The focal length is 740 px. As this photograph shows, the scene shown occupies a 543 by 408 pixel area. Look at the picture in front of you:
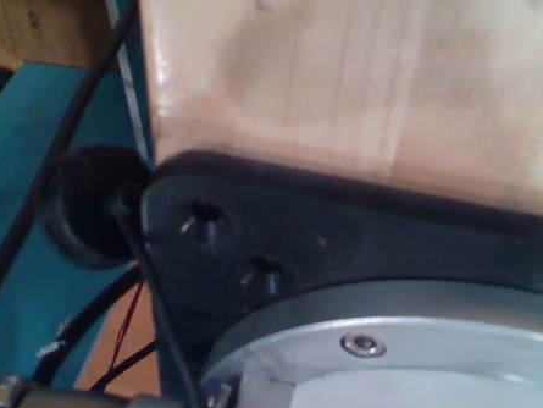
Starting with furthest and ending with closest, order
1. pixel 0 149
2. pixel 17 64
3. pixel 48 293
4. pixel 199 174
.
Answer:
pixel 17 64 → pixel 0 149 → pixel 48 293 → pixel 199 174

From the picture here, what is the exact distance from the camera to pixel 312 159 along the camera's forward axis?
0.431ft

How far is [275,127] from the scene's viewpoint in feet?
0.421

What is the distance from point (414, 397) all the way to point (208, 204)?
0.167 ft

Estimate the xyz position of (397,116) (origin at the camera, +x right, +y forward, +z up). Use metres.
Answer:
(0.020, 0.121, 0.014)

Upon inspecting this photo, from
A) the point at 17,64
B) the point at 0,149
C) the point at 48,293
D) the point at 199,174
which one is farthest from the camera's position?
the point at 17,64

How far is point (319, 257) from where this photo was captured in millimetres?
140

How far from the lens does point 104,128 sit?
1.085 meters

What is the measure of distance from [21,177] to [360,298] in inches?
40.26

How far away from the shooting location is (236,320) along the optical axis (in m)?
0.150

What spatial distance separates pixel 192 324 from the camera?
0.538 ft

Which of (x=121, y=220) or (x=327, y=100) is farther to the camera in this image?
(x=121, y=220)

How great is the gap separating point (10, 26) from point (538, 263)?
1.308 m

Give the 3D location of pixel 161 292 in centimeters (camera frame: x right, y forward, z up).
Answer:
(-2.2, 14.8, -1.8)

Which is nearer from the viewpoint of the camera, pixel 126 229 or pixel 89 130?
pixel 126 229

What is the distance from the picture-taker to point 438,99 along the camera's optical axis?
11.7 centimetres

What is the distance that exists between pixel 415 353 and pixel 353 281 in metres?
0.018

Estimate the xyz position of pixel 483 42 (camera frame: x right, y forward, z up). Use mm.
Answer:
(30, 109, 23)

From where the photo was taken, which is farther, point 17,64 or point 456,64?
point 17,64

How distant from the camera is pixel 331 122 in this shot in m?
0.125

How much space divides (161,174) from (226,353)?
4.0 cm

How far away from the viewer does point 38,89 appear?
1.246 m

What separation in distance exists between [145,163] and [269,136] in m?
0.039
